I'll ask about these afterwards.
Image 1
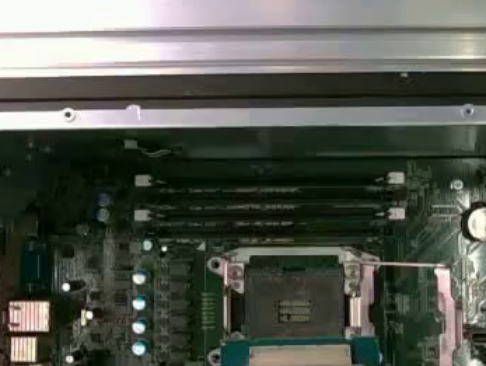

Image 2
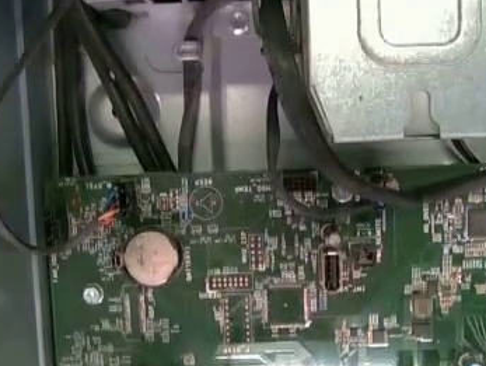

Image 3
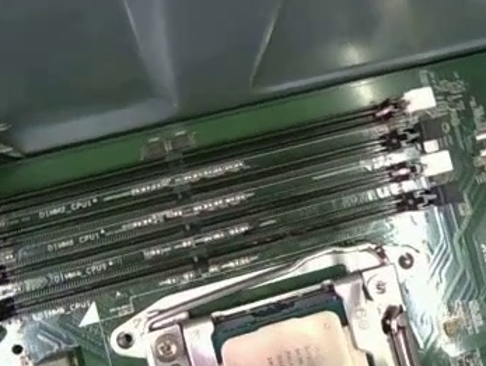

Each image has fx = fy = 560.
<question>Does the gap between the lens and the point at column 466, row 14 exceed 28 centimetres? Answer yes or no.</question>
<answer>No</answer>
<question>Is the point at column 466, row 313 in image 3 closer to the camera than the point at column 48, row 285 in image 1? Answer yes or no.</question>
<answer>Yes</answer>
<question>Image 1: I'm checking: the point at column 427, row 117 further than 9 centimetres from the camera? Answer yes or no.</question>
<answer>Yes</answer>
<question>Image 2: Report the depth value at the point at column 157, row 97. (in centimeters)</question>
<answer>Approx. 22.2 centimetres</answer>
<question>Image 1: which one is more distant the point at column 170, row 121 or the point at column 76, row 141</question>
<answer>The point at column 76, row 141</answer>
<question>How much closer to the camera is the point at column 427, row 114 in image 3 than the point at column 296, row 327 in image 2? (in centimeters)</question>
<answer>3.7 centimetres</answer>
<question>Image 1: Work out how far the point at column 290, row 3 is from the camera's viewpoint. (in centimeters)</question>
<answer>Approx. 36.4 centimetres</answer>
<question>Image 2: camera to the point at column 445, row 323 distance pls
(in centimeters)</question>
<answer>Approx. 20.5 centimetres</answer>
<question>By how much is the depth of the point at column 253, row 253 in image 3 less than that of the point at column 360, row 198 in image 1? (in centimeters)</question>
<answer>15.2 centimetres</answer>
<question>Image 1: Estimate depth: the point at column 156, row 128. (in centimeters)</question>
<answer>Approx. 19.4 centimetres</answer>
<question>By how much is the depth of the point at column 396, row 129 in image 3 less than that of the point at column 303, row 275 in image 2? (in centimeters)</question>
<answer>2.8 centimetres</answer>
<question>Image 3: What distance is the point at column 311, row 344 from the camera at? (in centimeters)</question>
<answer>Approx. 17.0 centimetres</answer>
